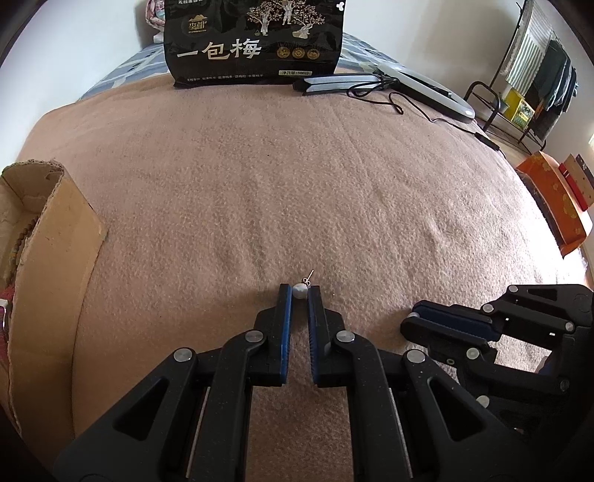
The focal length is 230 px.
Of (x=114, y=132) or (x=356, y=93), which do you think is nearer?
(x=114, y=132)

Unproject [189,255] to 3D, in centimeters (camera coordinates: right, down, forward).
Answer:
(-6.3, 1.3, 12.4)

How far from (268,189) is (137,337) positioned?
0.128 meters

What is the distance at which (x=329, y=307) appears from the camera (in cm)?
11.9

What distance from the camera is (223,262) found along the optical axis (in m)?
0.125

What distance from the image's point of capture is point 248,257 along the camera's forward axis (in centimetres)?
12.9

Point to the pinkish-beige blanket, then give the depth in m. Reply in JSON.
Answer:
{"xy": [334, 193], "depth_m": 0.164}

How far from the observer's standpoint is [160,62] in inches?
13.83

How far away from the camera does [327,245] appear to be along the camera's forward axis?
14.0 centimetres

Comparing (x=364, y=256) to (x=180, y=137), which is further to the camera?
(x=180, y=137)

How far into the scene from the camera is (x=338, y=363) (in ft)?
0.223

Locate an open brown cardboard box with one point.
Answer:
(45, 260)

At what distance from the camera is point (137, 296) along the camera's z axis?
0.105 m

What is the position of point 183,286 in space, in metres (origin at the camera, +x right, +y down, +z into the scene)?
(-0.063, 0.029, 0.114)

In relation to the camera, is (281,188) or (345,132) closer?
(281,188)

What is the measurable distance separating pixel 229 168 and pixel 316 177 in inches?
2.65

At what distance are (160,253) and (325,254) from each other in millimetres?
101

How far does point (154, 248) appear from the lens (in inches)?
4.81

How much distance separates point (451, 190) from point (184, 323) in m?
0.252

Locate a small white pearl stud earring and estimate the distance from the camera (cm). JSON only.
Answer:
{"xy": [300, 291], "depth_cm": 11.9}
